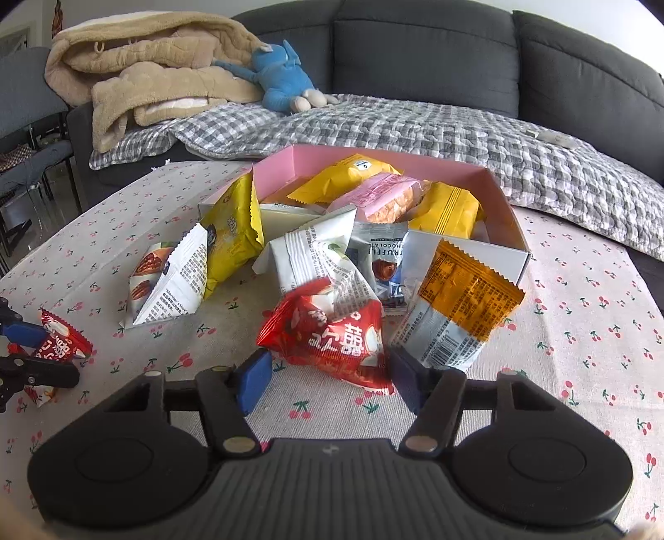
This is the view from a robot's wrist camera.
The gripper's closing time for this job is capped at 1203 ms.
(1) If you stretched a string from the spot at pixel (503, 92) straight to the spot at pixel (377, 357), how long would it be? Use a full sentence.
Solution: The spot at pixel (377, 357) lies at a distance from the spot at pixel (503, 92) of about 35.3 inches.
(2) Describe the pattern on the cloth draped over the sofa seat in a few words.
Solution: Grey and white checks
(3) From the spot at pixel (508, 253), how far is the pink box near (503, 207)? Use a full sentence.
Solution: The actual distance between the spot at pixel (508, 253) and the pink box near (503, 207) is close to 3.5 inches.
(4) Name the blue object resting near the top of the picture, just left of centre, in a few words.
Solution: A stuffed toy
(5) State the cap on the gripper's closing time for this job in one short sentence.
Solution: The gripper's closing time is capped at 1203 ms.
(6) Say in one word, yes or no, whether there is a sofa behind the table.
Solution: Yes
